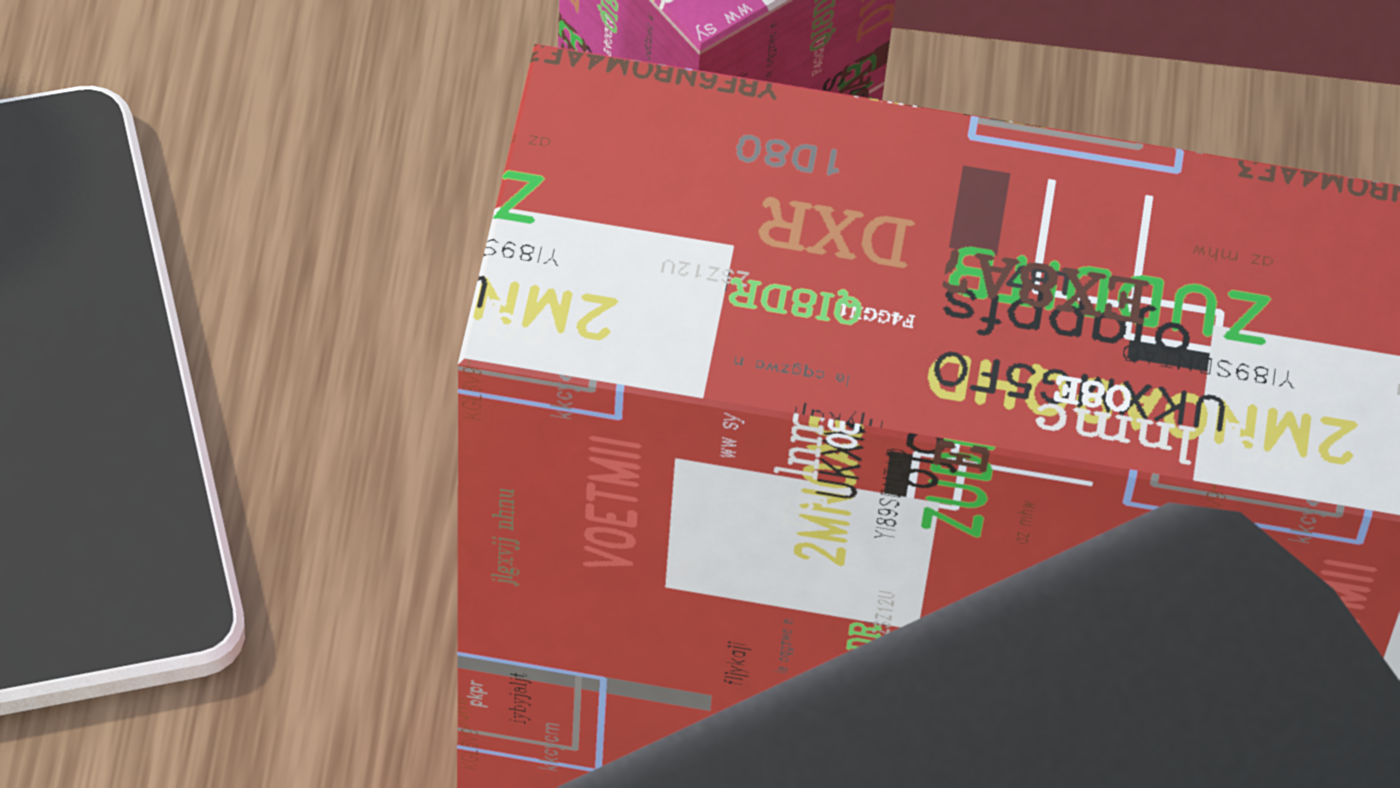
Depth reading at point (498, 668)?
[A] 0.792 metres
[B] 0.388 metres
[A]
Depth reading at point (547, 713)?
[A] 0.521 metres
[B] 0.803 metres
[B]
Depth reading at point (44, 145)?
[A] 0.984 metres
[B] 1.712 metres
[A]
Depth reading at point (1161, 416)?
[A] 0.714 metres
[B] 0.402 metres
[A]
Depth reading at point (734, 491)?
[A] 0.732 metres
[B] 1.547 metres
[A]
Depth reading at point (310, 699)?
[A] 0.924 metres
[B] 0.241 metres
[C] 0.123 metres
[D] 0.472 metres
[A]
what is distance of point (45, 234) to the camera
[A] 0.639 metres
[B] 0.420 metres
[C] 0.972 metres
[C]
